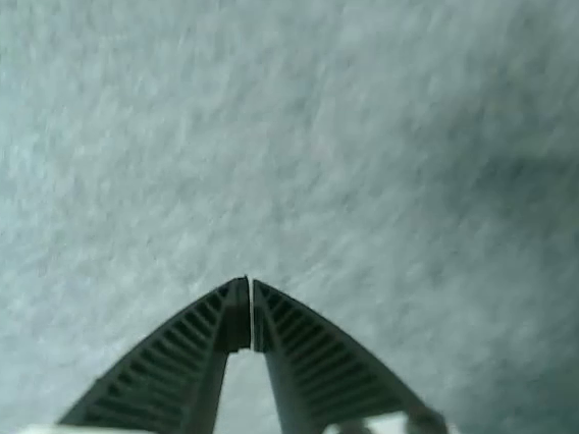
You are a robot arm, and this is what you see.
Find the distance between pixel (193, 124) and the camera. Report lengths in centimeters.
About 30.3 cm from the camera.
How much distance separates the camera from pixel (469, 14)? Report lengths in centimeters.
That's 26.0 cm.
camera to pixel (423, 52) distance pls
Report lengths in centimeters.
Estimated at 26.5 cm.
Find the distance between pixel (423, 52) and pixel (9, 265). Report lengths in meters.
Around 0.319 m.
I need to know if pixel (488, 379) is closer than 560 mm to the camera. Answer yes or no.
Yes
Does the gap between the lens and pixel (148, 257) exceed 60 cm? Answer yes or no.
No
